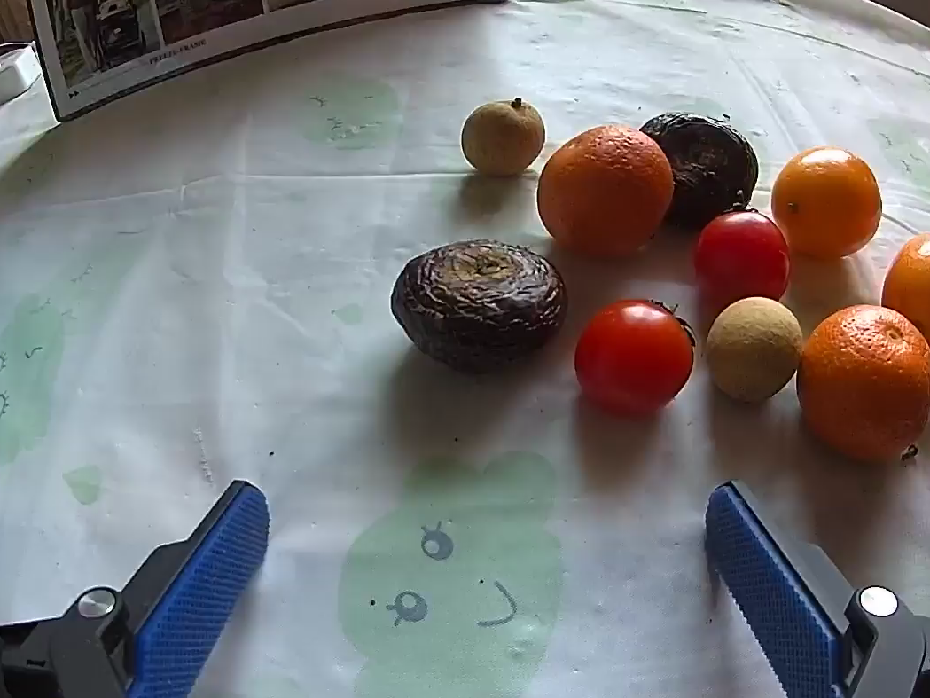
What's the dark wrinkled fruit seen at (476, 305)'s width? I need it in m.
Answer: 0.039 metres.
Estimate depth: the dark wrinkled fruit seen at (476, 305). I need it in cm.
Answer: 11.9 centimetres.
